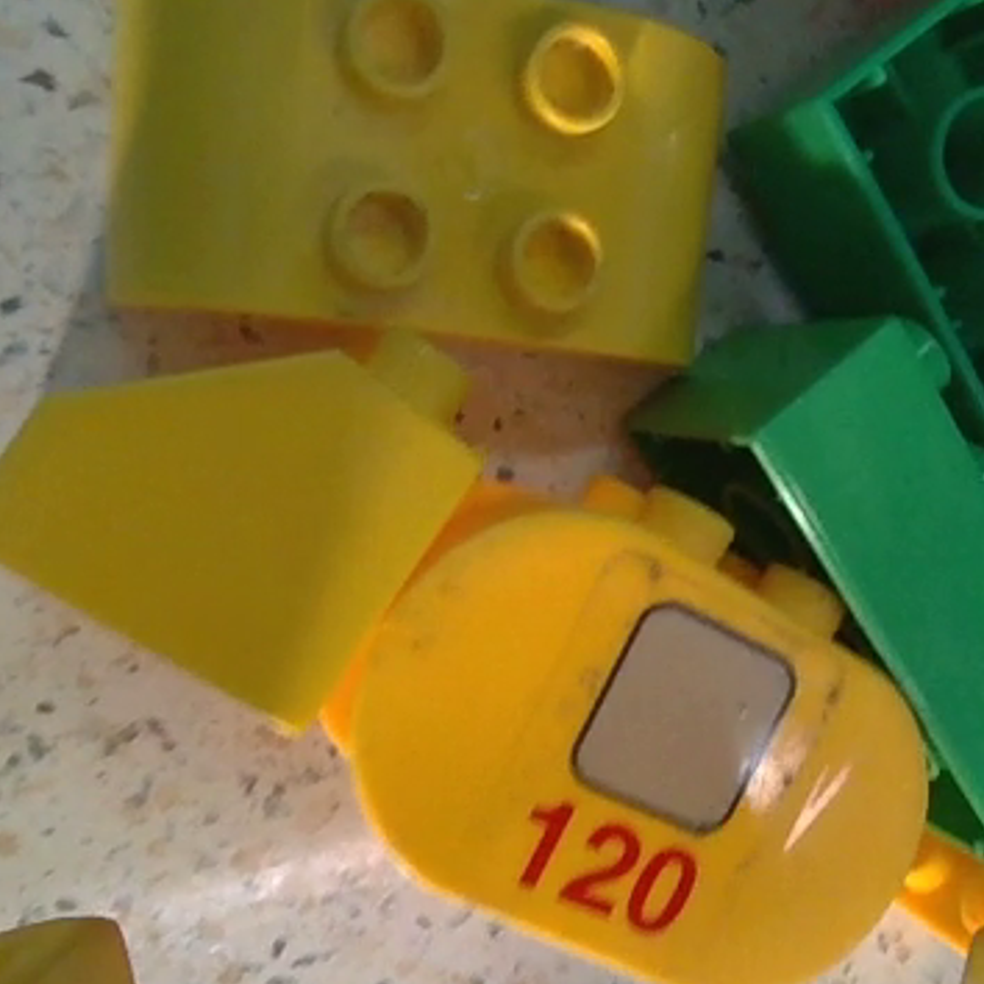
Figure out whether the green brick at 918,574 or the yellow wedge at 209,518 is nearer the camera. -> the yellow wedge
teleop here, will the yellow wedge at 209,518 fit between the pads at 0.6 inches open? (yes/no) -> no
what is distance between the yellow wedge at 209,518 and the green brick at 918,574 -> 6.8 centimetres
